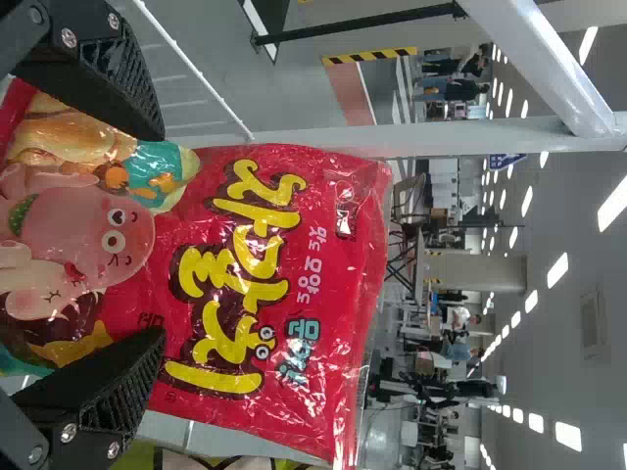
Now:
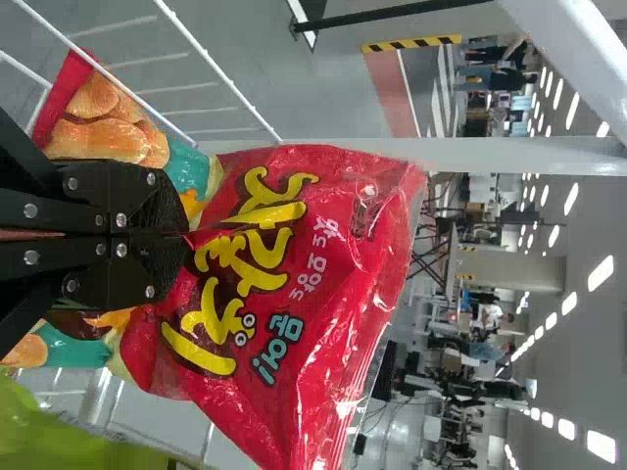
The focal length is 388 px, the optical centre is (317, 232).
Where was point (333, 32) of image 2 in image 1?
[294, 45]
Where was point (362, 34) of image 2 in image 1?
[323, 47]
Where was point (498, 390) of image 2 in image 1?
[470, 388]
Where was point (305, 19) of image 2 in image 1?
[265, 32]
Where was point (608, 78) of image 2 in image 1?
[546, 58]
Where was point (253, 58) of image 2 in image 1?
[214, 70]
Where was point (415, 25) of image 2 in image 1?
[372, 38]
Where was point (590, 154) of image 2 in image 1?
[537, 133]
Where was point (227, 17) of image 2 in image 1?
[187, 30]
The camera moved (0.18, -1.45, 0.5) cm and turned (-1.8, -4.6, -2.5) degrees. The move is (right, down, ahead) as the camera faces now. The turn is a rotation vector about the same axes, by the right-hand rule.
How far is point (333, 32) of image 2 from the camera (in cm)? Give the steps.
Same point in image 1: (294, 45)
Lens distortion: small
Corrected for the turn = (294, 45) rotated by (1.8, 4.6, 2.5) degrees = (334, 30)
Parallax in y = 30 − 32 = -2 px, too small to triangulate
Estimated depth ≈ 268.0 cm
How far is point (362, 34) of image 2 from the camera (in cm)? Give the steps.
Same point in image 1: (323, 47)
Lens distortion: small
Corrected for the turn = (323, 47) rotated by (1.8, 4.6, 2.5) degrees = (363, 32)
Parallax in y = 32 − 34 = -2 px, too small to triangulate
Estimated depth ≈ 302.3 cm
